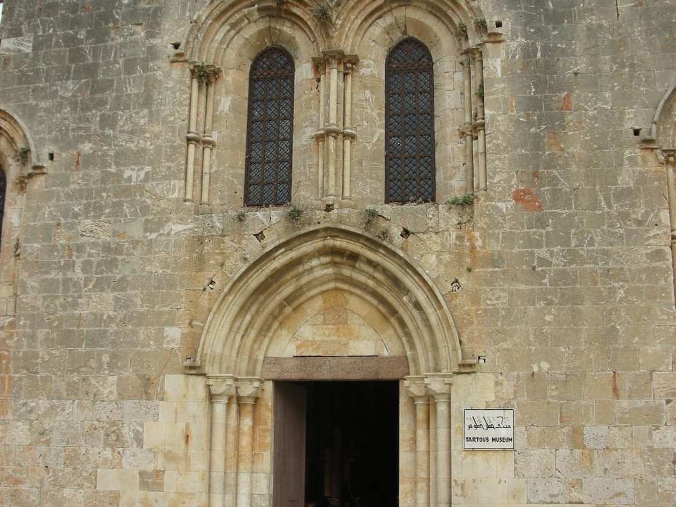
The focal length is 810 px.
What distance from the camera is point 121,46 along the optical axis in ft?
38.9

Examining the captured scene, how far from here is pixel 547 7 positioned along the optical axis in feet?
35.4

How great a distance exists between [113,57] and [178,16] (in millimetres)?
1131

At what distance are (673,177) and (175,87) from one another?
22.4 feet

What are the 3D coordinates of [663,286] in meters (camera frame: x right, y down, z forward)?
(3.88, 0.39, 9.67)

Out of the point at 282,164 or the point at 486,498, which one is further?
the point at 282,164

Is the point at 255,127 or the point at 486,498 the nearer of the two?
the point at 486,498

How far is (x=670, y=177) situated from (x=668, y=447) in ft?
10.7

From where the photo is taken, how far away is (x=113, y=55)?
11.9 metres

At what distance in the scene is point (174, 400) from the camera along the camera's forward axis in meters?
10.6

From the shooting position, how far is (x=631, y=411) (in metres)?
9.45

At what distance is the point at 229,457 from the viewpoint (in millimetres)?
10523

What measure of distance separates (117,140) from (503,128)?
5389 mm

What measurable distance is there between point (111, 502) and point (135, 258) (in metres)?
3.22

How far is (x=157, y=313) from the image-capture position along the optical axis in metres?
10.8

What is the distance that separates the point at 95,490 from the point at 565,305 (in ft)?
21.1

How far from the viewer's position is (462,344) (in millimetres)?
10008

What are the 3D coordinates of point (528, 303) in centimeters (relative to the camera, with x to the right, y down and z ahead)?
(234, 61, 996)

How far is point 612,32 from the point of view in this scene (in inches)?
414

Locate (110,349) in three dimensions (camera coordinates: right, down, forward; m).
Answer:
(-3.05, 1.29, 10.87)
